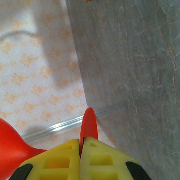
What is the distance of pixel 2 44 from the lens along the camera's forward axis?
1.861ft

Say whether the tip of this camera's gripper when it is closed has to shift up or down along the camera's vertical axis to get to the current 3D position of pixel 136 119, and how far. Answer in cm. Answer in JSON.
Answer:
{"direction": "down", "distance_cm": 3.2}

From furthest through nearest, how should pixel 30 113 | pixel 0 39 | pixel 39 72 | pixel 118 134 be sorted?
1. pixel 30 113
2. pixel 39 72
3. pixel 0 39
4. pixel 118 134

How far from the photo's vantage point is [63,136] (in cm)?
70.4

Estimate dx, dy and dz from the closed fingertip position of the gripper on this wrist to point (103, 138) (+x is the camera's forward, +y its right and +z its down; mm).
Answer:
(554, 65, 177)

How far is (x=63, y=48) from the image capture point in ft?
2.147

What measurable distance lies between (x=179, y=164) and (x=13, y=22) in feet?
2.184

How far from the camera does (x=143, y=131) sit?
322mm

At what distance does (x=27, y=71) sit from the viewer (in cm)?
63.3

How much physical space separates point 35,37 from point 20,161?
1.930 ft

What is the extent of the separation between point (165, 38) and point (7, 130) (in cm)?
21.4

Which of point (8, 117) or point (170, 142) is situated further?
point (8, 117)

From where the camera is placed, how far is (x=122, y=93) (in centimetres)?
36.0

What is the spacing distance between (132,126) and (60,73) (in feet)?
1.434

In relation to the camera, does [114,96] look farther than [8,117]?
No

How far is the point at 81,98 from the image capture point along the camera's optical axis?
0.766 metres

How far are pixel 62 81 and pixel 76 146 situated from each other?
64.0 cm

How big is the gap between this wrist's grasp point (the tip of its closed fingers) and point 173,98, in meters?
0.177

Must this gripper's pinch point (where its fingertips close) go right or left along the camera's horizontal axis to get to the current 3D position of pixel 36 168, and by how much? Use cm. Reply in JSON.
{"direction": "left", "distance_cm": 1.7}

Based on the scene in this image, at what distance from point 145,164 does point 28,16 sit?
63.8cm

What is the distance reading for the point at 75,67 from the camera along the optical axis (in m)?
0.700

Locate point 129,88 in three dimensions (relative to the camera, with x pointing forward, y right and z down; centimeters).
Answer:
(32.3, 8.6, -0.4)

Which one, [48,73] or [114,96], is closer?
[114,96]

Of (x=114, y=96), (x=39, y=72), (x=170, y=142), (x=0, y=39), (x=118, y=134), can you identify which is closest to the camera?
(x=170, y=142)

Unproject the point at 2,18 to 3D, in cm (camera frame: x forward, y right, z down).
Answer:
(54.1, -33.6, -27.4)

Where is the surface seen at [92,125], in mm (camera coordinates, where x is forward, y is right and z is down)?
(125, 2, 30)

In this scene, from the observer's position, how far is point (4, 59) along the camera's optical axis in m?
0.588
